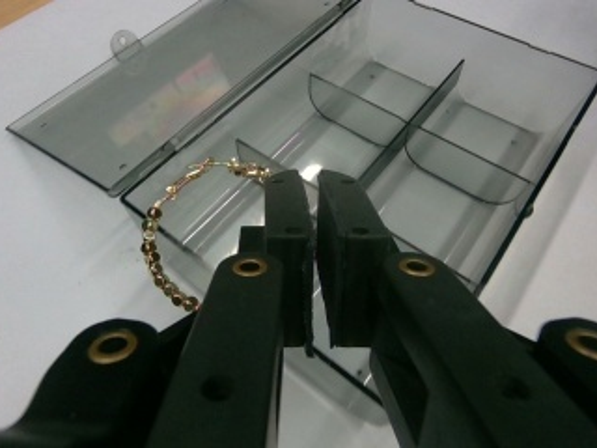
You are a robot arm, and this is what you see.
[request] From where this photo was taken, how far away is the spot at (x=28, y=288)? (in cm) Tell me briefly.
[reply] In this image, the depth of the spot at (x=28, y=288) is roughly 18.1 centimeters.
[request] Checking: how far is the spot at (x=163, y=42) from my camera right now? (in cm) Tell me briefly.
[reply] The distance between the lens and the spot at (x=163, y=42) is 27.3 centimeters.
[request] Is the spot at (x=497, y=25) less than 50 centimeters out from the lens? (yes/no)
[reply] Yes
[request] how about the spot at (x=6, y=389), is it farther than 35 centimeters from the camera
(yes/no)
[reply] No
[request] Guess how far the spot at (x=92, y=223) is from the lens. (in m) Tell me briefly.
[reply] Along the camera's viewing axis, the spot at (x=92, y=223) is 0.200 meters out.
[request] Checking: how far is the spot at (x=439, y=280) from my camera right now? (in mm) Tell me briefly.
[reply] Seen from the camera, the spot at (x=439, y=280) lies at a depth of 73 millimeters.
